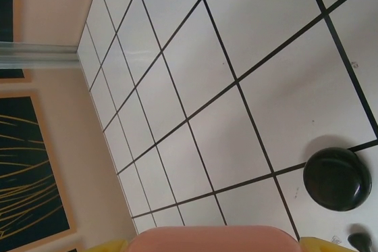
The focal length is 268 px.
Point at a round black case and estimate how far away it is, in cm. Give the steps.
Position in the image: (336, 179)
Endpoints: (312, 155), (361, 203)
Span in pixels = sqrt((361 - 312)**2 + (203 - 155)**2) = 69 px
Physical span ~ 4.8 cm
Depth = focal length * physical span / span in pixels = 268 * 4.8 / 69 = 18.6 cm
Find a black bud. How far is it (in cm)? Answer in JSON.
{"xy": [360, 242], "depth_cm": 20.4}
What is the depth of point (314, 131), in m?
0.219
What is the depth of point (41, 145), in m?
0.576
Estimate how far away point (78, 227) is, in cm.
57.2
